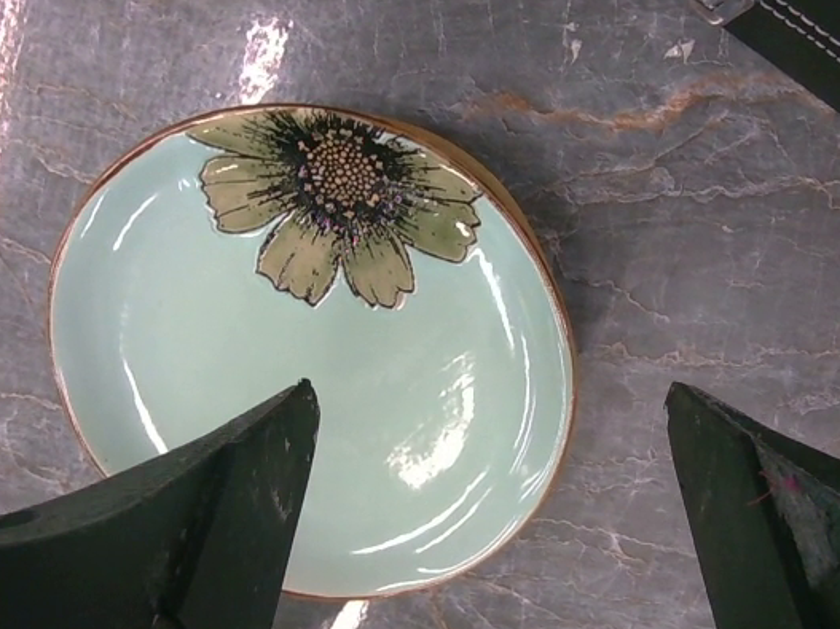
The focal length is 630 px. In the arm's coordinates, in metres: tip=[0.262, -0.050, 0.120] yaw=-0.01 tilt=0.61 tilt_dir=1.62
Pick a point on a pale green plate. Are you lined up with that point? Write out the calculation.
Pale green plate: at (443, 387)
Spot straight below the gripper: (501, 313)
Offset right in the picture ≈ -0.023 m
Offset up in the picture ≈ -0.032 m
Picture right, in the arm's axes = (cos(yaw), sin(yaw)) = (cos(-0.01), sin(-0.01)) = (1.000, -0.010)
Picture up, in the arm's axes = (-sin(yaw), cos(yaw)) = (0.010, 1.000)
Move = offset right × picture right + offset up × picture up = -0.023 × (1.000, -0.010) + (-0.032) × (0.010, 1.000) = (-0.023, -0.032) m
Target = tip + move = (0.262, -0.050) + (-0.023, -0.032) = (0.239, -0.082) m
Distance to move = √((-0.023)² + (-0.032)²) = 0.039 m
Lined up (within 0.02 m)? 0.039 ≥ 0.02, so no
